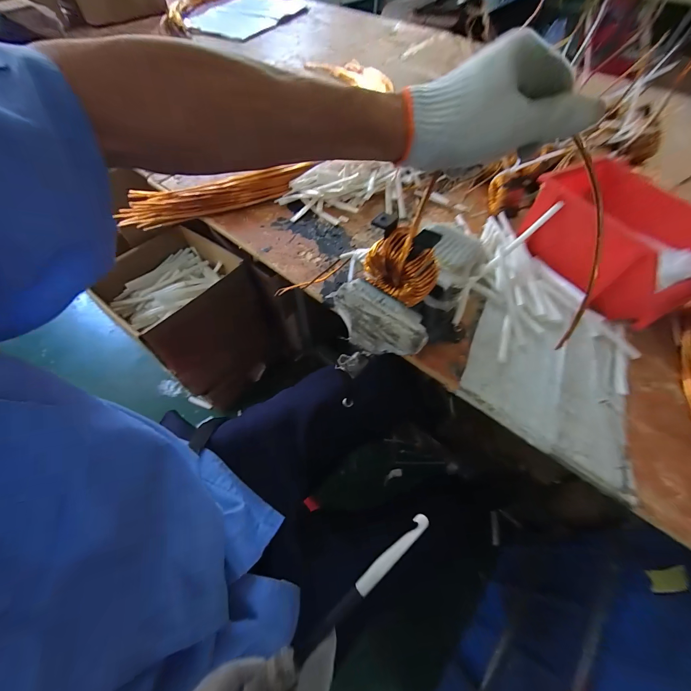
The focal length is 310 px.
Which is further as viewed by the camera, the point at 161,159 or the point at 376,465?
the point at 376,465

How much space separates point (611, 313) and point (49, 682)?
68.0 centimetres

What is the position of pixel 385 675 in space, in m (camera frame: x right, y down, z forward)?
(0.116, 0.962, 0.901)

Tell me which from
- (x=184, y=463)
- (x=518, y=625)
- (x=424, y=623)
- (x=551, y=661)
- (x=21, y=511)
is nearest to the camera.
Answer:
(x=21, y=511)

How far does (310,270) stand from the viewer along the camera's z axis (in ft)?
1.716

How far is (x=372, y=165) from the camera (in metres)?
0.624

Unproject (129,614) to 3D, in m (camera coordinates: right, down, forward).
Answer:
(-0.178, 0.221, 0.254)

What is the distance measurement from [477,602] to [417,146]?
1.216m

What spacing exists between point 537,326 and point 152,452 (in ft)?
1.677

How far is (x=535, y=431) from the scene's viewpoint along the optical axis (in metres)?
0.380

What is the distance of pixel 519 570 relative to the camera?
846 mm

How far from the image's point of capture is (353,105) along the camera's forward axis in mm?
234

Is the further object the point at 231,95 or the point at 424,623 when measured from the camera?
the point at 424,623

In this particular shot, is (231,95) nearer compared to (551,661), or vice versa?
(231,95)

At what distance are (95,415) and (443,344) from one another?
0.398m

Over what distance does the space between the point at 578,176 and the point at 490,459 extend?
0.865 meters

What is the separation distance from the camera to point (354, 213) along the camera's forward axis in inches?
23.29

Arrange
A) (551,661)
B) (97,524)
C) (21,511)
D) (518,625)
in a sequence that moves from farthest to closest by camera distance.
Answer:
1. (518,625)
2. (551,661)
3. (97,524)
4. (21,511)

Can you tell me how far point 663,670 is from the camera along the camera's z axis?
0.403 metres

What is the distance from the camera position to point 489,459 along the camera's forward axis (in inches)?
40.89

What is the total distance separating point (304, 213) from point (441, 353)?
37.4cm

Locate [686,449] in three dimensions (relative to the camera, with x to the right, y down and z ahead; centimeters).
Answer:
(41.3, 12.6, 37.5)

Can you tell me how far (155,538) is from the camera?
11.28 inches
